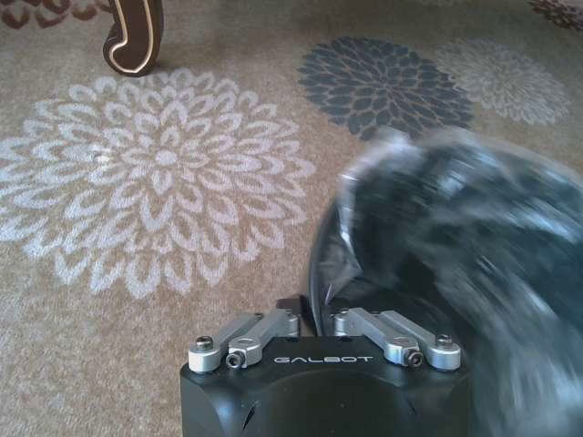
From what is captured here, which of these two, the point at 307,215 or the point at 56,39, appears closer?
the point at 307,215

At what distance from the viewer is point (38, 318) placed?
15.28 inches

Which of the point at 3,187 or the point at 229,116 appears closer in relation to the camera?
the point at 3,187

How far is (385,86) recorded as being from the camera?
29.61 inches

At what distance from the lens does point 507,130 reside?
74.6 cm

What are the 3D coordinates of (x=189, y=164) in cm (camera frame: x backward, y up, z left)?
(-54.3, 9.0, 15.8)

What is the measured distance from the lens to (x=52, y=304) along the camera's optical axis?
0.398 meters

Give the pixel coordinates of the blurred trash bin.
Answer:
[455, 237]

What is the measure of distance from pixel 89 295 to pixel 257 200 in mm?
246

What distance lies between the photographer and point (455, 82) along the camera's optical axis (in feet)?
2.671

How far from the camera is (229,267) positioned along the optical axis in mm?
463

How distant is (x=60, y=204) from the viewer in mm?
467

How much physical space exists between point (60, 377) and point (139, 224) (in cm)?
19.4

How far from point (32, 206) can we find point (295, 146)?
0.386m

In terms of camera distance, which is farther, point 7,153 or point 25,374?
point 7,153

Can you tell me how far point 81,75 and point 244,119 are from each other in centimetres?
28.7

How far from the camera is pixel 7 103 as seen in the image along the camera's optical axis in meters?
0.543

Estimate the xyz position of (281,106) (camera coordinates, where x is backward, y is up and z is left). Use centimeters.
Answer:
(-65.6, 21.6, 2.1)
